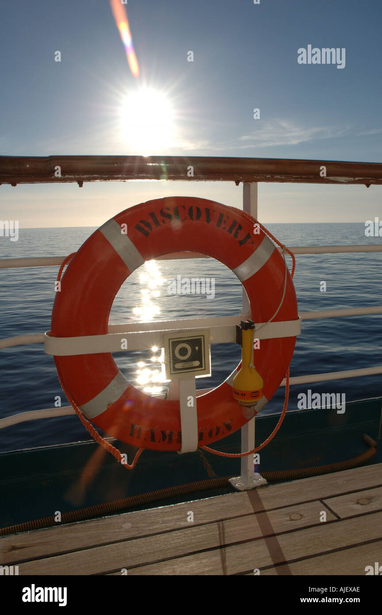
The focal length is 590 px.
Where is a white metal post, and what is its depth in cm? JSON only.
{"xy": [249, 426], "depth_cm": 189.4}
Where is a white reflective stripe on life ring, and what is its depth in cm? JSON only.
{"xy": [122, 244], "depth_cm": 169.0}
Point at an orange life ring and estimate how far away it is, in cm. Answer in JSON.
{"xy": [105, 283], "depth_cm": 169.4}
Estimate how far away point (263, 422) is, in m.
2.384
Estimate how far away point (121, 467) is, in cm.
218.9
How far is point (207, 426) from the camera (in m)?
1.792
